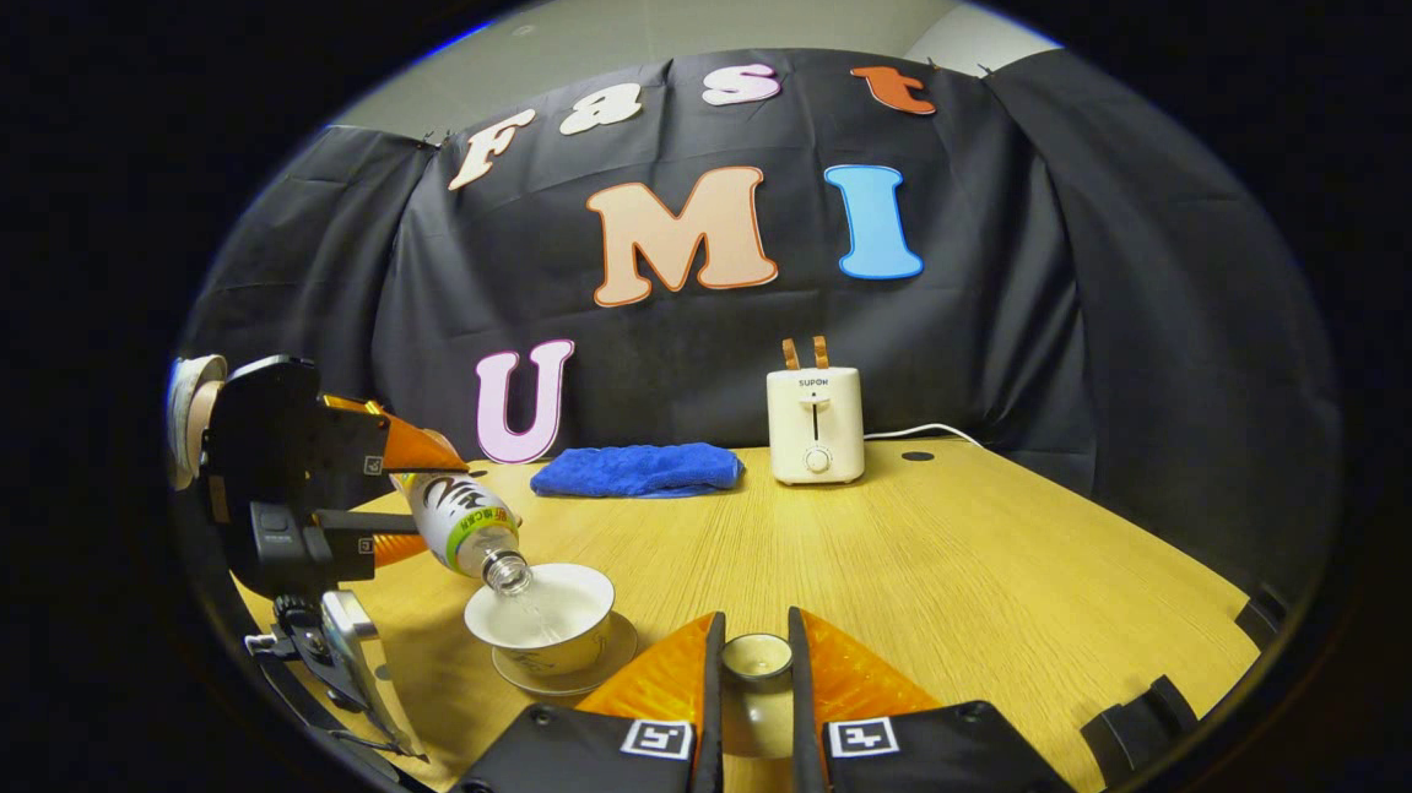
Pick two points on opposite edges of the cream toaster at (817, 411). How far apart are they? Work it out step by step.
Physical span ≈ 12.9 cm
Endpoints: (768, 414), (861, 409)
Span in pixels = √((861 − 768)² + (414 − 409)²) = 93 px
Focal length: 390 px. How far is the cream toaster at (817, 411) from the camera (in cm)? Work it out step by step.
Distance = focal length × physical span / span in pixels = 390 × 12.9 / 93 = 54.1 cm
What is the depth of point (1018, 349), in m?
0.676
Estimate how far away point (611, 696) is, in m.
0.086
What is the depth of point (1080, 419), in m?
0.675
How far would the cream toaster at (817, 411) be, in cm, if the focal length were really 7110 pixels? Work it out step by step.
Distance = focal length × physical span / span in pixels = 7110 × 12.9 / 93 = 986.2 cm
